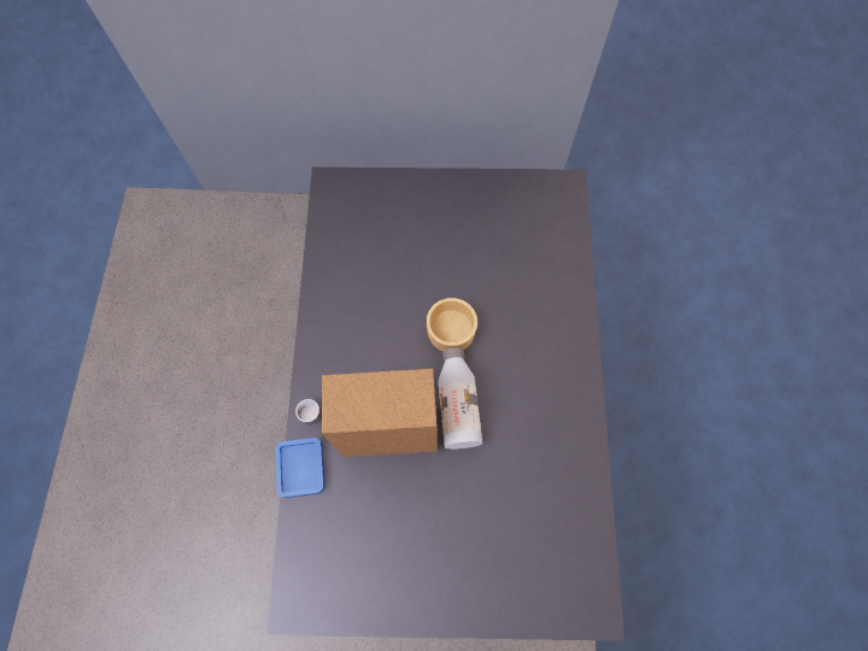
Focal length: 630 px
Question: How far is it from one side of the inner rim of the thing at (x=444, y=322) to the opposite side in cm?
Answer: 6.2 centimeters

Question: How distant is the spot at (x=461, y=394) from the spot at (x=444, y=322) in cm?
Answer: 13.1 centimeters

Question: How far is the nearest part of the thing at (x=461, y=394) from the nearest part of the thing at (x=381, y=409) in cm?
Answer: 0.8 centimeters

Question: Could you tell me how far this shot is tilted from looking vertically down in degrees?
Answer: 21°

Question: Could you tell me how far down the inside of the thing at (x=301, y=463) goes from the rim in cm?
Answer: 0.8 centimeters

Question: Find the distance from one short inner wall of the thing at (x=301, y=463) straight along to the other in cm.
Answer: 6.1 centimeters

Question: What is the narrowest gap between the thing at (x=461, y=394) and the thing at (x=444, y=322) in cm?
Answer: 0.5 centimeters

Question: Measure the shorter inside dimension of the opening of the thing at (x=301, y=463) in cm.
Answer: 4.9 centimeters

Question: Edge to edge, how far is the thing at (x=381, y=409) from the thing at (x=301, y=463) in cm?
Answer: 2.7 centimeters

